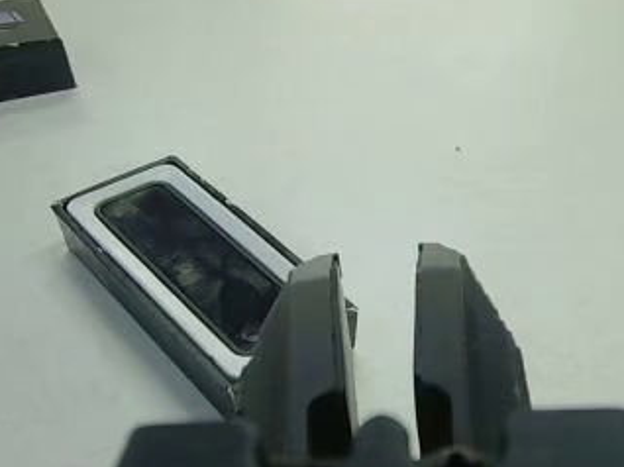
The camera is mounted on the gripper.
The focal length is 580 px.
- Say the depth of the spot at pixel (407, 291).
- I'd say 22.4 cm.
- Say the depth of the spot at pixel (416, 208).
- I'd say 26.1 cm.
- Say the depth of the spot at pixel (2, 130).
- I'd say 29.7 cm.
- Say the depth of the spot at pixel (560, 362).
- I'd say 19.8 cm.
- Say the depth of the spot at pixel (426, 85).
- I'd say 34.6 cm.
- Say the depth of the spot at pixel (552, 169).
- I'd say 28.5 cm.
